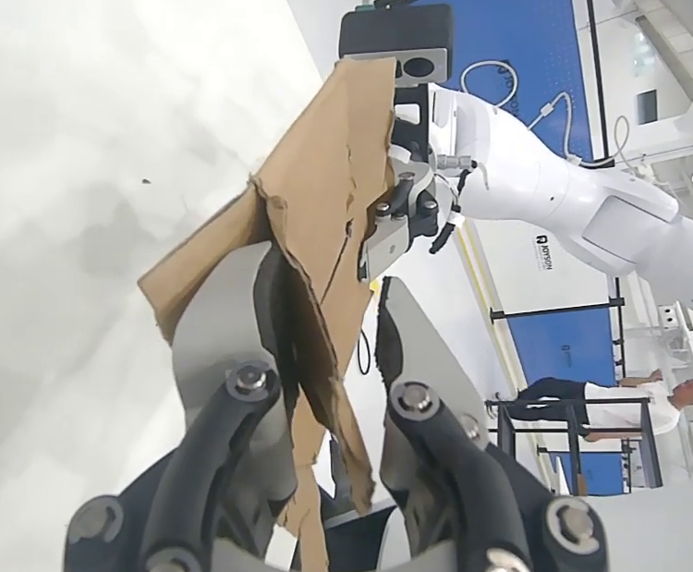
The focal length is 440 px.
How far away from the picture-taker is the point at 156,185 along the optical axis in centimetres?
33.1

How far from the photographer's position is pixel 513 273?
376.9cm

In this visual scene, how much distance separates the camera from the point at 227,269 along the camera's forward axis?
0.113 metres

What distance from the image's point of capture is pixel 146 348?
30.3cm

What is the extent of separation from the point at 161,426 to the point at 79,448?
61mm

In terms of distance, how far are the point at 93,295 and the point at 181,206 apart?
0.106 m

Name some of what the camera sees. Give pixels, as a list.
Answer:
- cardboard [320,182]

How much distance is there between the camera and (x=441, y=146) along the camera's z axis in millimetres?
388

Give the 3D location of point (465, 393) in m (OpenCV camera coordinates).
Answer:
(0.025, 0.022, 0.093)

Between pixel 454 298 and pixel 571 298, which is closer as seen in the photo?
pixel 454 298

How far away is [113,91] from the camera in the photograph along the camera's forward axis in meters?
0.305

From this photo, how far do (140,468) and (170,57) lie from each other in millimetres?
317

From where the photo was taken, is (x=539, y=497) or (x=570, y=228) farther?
(x=570, y=228)

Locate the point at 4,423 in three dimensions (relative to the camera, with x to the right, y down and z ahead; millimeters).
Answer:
(-176, 71, 217)

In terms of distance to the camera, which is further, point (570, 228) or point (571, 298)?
point (571, 298)

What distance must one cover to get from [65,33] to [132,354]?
0.214 metres

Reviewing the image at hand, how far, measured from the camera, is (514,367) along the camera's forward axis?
158.77 inches

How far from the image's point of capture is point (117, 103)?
0.308 metres
